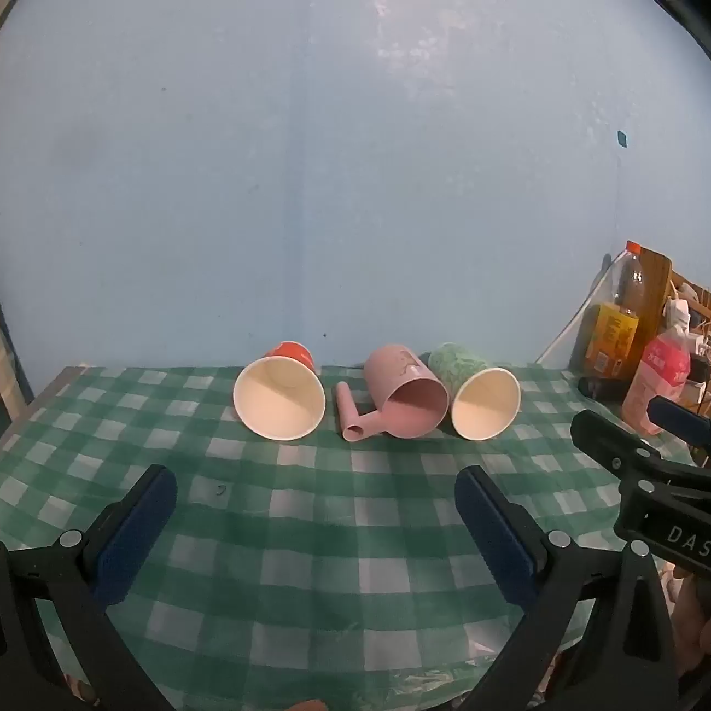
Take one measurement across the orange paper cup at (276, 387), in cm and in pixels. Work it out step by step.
Physical size ≈ 9.0 cm
Edges: (257, 359), (308, 434)
Apparent size = sqrt((308 - 257)^2 + (434 - 359)^2) = 91 px
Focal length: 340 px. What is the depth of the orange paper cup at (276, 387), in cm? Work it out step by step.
Distance from the camera = focal length * physical size / apparent size = 340 * 9.0 / 91 = 33.6 cm
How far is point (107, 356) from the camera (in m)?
0.441
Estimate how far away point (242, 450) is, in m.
0.313
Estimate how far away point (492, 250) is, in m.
0.405
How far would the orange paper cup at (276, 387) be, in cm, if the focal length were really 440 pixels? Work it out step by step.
Distance from the camera = focal length * physical size / apparent size = 440 * 9.0 / 91 = 43.5 cm
